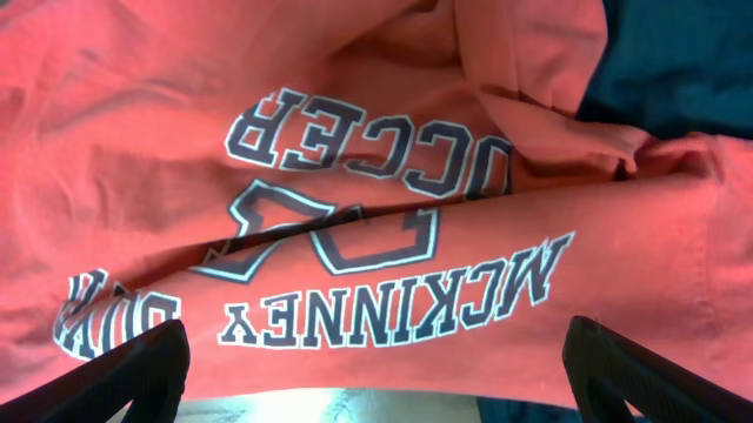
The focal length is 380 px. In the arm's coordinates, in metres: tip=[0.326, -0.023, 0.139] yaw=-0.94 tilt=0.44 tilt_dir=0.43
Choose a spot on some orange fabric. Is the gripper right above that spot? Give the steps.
Orange fabric: pixel (142, 180)
Spot straight below the gripper: (354, 272)
Gap right in the image ≈ -0.128 m
Gap up in the image ≈ 0.052 m
Image right, in the arm's axes = (cos(yaw), sin(yaw)) = (cos(-0.94), sin(-0.94)) = (0.590, -0.808)
Image up, in the arm's axes = (-sin(yaw), cos(yaw)) = (0.808, 0.590)
Move = gap right * image right + gap up * image up = -0.128 * (0.590, -0.808) + 0.052 * (0.808, 0.590) = (-0.034, 0.134) m
New position = tip + move = (0.326, -0.023) + (-0.034, 0.134) = (0.292, 0.111) m
Length of the move = sqrt((-0.034)^2 + 0.134^2) = 0.138 m
Lined up (within 0.02 m)? 0.138 >= 0.02, so no
